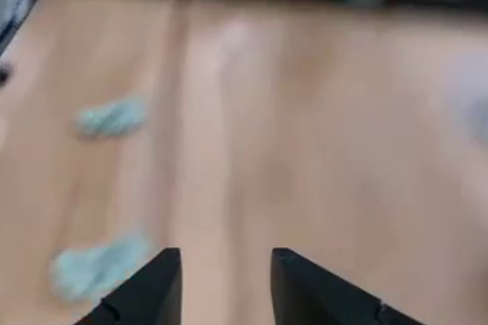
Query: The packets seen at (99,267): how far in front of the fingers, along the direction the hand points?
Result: 0.141 m
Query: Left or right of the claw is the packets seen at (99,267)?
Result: left
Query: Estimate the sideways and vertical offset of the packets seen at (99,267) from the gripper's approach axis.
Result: left: 0.060 m, down: 0.084 m
